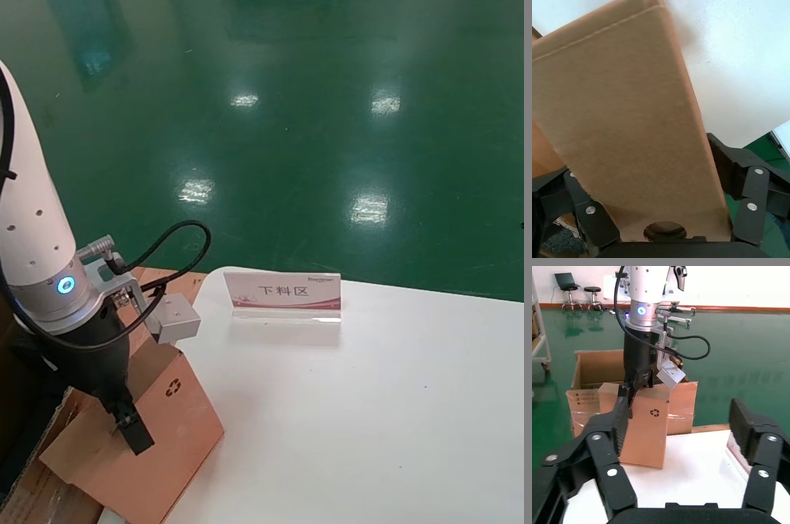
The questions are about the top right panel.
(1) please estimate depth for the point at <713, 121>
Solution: About 0.35 m.
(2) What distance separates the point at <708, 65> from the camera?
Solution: About 0.30 m.
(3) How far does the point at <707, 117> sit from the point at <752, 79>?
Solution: About 0.08 m.
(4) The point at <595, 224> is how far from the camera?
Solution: About 0.08 m.
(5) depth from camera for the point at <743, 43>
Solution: About 0.29 m.
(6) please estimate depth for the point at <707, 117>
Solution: About 0.35 m.
